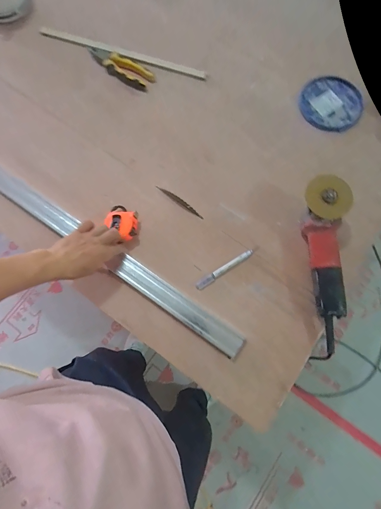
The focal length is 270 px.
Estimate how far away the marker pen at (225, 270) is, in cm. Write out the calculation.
Edges: (196, 288), (255, 249)
Real size parallel to the image plane: about 15.5 cm
Size in the image = sqrt((255 - 196)^2 + (288 - 249)^2) = 71 px
Depth = focal length * real size / size in the image = 270 * 15.5 / 71 = 58.9 cm
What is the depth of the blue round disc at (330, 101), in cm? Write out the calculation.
Edges: (298, 104), (363, 104)
Real size parallel to the image plane: about 17.1 cm
Size in the image = 363 - 298 = 65 px
Depth = focal length * real size / size in the image = 270 * 17.1 / 65 = 71.0 cm
